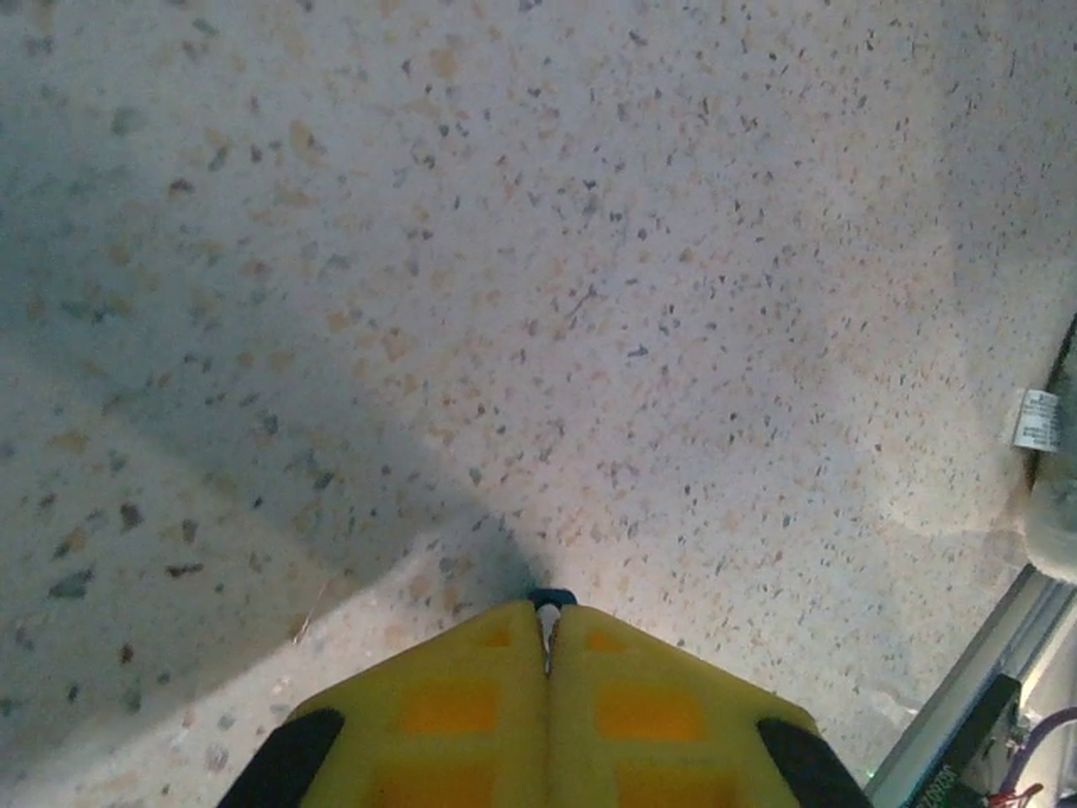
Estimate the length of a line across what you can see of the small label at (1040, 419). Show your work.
True size ≈ 2.5 cm
Opposite edges: (1035, 448), (1045, 393)
Size in the image = √((1045 - 1035)² + (448 - 393)²) = 56 px
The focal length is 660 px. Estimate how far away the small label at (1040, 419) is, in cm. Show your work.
Depth = focal length · true size / size in the image = 660 · 2.5 / 56 = 29.5 cm
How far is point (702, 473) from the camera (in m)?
0.151
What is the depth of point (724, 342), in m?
0.146
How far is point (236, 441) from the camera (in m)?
0.086
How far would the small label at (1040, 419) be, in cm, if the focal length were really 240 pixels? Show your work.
Depth = focal length · true size / size in the image = 240 · 2.5 / 56 = 10.7 cm
